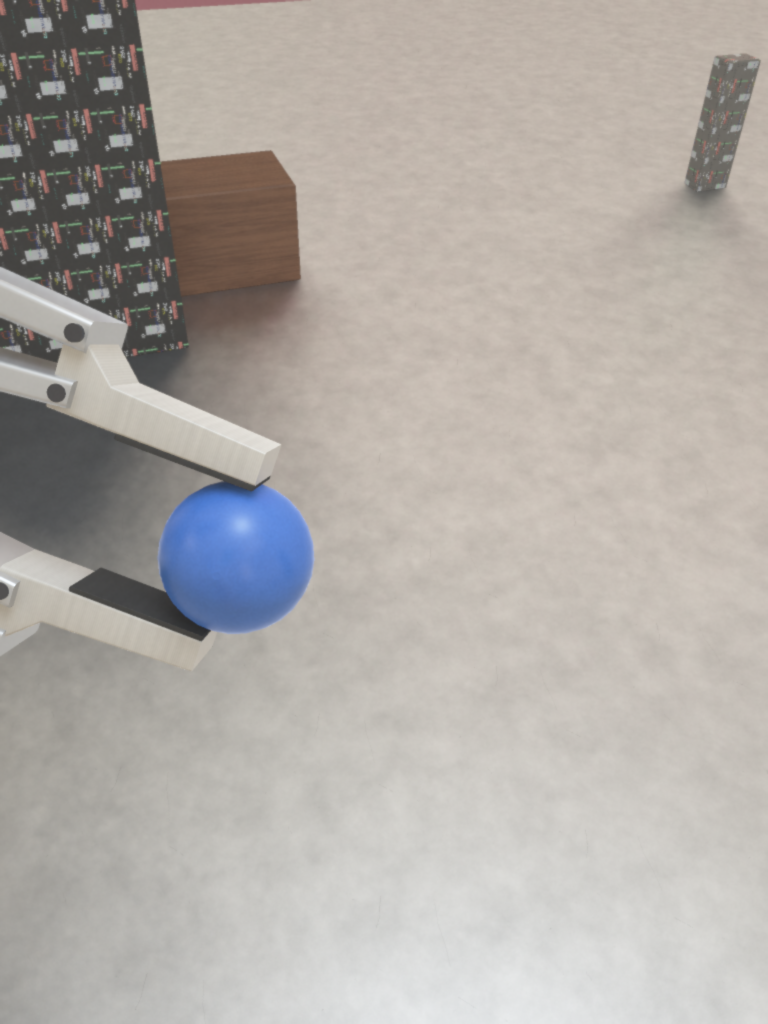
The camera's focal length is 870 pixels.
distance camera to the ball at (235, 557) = 0.21 meters
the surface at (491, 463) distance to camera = 1.65 meters
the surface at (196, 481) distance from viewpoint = 1.60 meters
